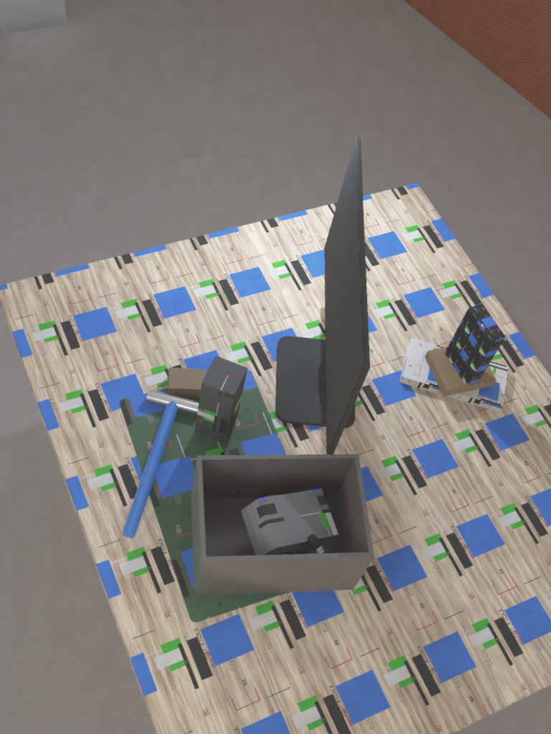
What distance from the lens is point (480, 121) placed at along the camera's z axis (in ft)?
12.761

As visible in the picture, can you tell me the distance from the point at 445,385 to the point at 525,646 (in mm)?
554

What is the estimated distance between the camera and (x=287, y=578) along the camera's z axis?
1.627 m

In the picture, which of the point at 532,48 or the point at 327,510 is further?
the point at 532,48

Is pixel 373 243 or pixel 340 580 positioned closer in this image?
pixel 340 580

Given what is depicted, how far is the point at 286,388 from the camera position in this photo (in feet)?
6.324

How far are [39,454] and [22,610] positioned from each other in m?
0.479

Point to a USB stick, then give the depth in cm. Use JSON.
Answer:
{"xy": [315, 543], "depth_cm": 162.0}

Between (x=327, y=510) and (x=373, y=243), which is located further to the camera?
(x=373, y=243)

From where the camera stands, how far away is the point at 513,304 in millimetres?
3348

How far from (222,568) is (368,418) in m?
0.525

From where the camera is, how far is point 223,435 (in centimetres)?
181.6

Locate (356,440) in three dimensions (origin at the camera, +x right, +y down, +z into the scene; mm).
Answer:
(170, 154, 1894)

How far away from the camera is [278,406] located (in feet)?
6.231

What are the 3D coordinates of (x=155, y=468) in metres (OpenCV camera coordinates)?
(-0.235, 0.198, 1.767)

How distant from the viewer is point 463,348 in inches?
75.45

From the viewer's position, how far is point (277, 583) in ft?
5.409

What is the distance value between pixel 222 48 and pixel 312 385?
8.019 ft
